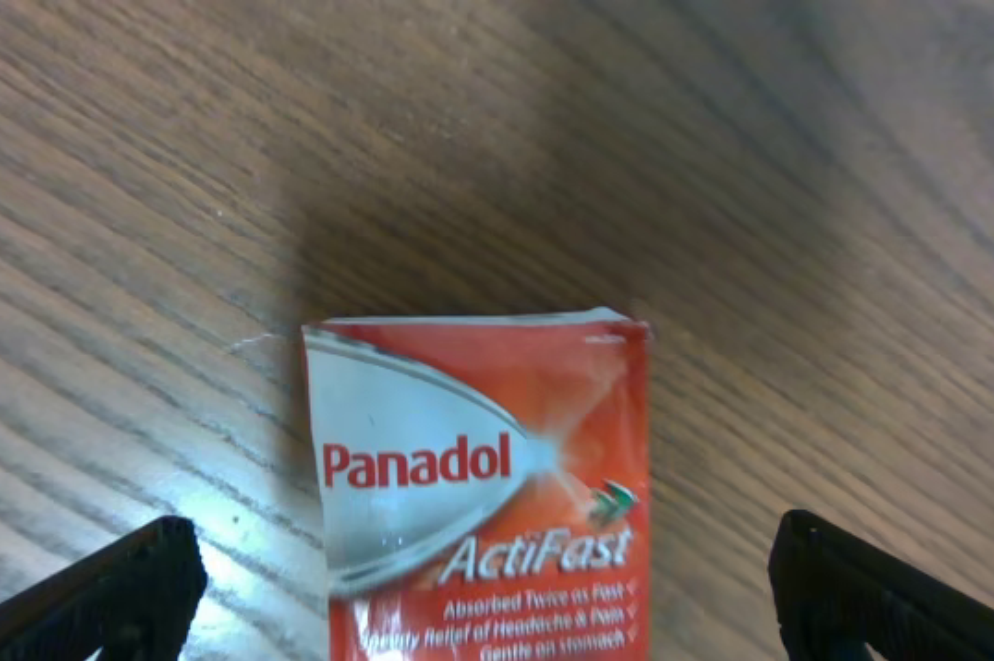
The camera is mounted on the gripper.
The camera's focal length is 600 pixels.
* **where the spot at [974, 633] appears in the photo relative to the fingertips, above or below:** below
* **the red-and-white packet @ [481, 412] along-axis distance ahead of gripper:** 3 centimetres
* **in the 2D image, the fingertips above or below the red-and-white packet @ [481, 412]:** below
